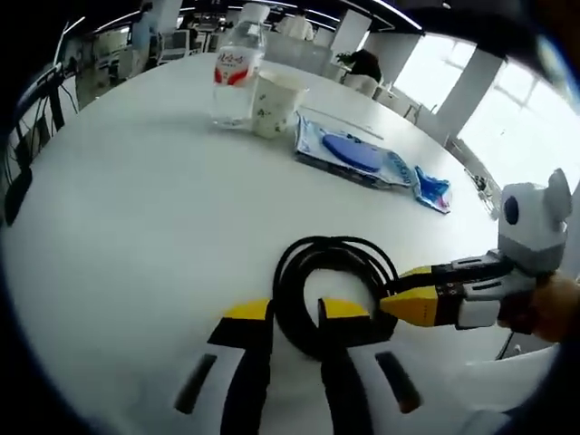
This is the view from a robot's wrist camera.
How far back from the lens is pixel x=170, y=311? Approximately 95 millimeters.
I'd like the distance from the camera to pixel x=372, y=112. Approximately 584 millimeters.
How far into the scene is the small blue wrapper at x=433, y=190, counting from the camera? Approximately 325 millimeters.
I need the depth offset of the paper cup at x=274, y=104 relative to the white table at x=136, y=236, please. Approximately 88 millimeters.
